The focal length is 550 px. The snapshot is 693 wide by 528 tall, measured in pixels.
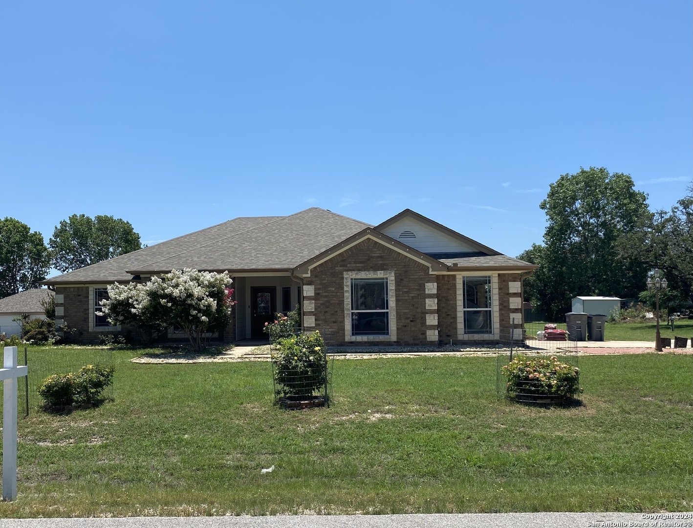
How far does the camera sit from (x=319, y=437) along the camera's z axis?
7922mm

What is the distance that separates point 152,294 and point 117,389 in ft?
23.1

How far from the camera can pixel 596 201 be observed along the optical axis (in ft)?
188

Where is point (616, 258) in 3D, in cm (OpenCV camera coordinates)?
(2229, -42, 4550)

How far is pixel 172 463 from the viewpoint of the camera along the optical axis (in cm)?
697

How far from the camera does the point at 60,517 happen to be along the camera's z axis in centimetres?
502

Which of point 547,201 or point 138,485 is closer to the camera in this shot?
point 138,485

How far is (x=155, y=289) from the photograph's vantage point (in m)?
17.9

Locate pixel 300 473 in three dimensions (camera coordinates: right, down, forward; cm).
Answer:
(-55, 248, 654)

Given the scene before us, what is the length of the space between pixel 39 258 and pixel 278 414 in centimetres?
6453

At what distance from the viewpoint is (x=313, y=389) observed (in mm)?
9680

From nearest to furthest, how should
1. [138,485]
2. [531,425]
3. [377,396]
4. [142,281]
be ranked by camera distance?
[138,485] → [531,425] → [377,396] → [142,281]

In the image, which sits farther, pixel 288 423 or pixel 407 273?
pixel 407 273

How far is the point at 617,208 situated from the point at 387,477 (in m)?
57.8

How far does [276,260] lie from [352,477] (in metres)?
15.5

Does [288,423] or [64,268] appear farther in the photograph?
[64,268]

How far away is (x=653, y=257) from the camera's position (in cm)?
4338

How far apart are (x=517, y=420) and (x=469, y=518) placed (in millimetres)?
4107

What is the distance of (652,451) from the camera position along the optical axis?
23.6ft

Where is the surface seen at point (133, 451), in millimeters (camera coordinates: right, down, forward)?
(-2892, 2547, 7488)

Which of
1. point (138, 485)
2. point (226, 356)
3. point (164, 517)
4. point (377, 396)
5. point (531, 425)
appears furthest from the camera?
point (226, 356)

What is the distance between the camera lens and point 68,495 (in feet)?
19.1

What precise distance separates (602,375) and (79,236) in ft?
219
